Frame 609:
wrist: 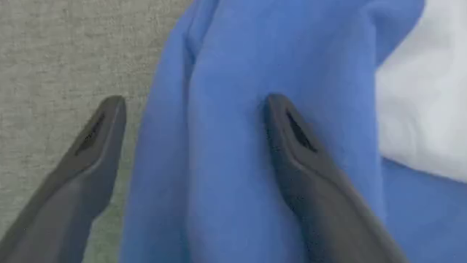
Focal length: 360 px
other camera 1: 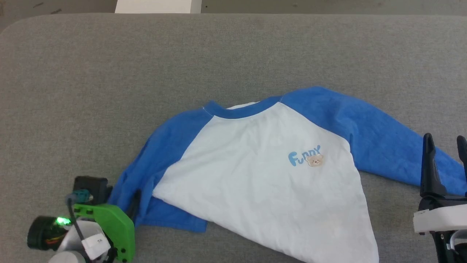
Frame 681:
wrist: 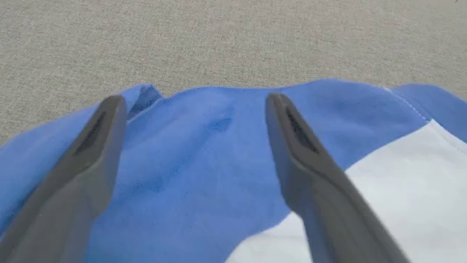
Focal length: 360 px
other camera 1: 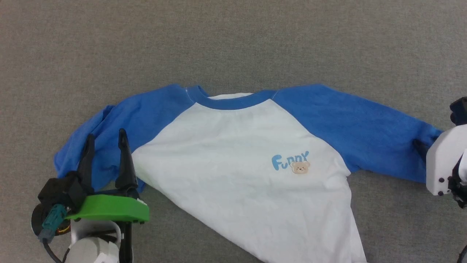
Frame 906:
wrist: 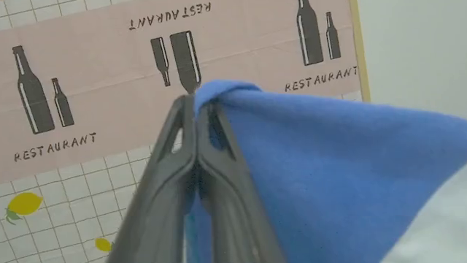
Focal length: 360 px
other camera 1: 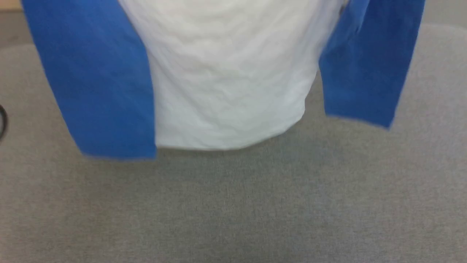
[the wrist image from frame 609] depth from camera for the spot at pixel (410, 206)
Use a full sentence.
Along the camera's viewing axis, the spot at pixel (410, 206) is 0.127 meters out.
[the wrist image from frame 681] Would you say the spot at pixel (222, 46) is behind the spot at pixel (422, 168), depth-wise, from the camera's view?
yes
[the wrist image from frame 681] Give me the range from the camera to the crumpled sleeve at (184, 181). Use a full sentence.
The photo places the crumpled sleeve at (184, 181) at a depth of 0.166 meters.
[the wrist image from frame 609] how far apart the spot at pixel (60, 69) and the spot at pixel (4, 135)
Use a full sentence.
The straight-line distance between the spot at pixel (60, 69) and the spot at pixel (4, 135) is 0.032 meters.
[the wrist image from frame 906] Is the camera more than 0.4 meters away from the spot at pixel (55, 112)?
yes
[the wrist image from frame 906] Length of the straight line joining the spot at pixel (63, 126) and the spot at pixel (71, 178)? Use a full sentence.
A straight line from the spot at pixel (63, 126) to the spot at pixel (71, 178) would be 0.113 meters long.
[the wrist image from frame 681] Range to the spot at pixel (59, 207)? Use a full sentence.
The estimated depth of the spot at pixel (59, 207) from the camera is 0.069 meters.
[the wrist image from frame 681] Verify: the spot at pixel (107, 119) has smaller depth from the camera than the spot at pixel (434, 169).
yes
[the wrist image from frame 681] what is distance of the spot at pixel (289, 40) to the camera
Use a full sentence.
The scene depth at the spot at pixel (289, 40) is 0.266 meters.
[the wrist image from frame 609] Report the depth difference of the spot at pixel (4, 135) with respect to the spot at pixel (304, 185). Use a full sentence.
Behind the spot at pixel (304, 185), at a greater camera distance, sits the spot at pixel (4, 135), by 0.041 meters.
